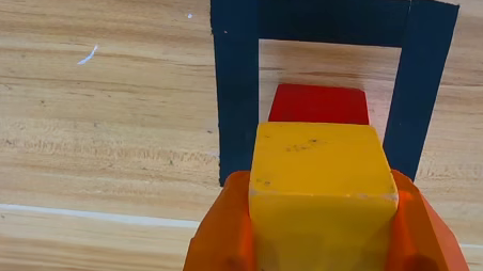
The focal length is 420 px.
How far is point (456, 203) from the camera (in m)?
0.224
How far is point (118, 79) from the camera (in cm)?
19.7
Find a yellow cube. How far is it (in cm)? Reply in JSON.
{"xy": [321, 186], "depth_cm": 11.5}
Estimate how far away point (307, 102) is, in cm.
18.2
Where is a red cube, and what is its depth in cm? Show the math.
Position in the image: (320, 105)
Endpoints: (272, 102), (366, 105)
Apparent span = sqrt((366 - 272)^2 + (105 - 102)^2) = 94 px
Real span ≈ 4.1 cm
Distance = focal length * real span / apparent span = 420 * 4.1 / 94 = 18.3 cm
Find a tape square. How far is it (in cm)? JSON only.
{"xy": [236, 89], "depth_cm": 19.6}
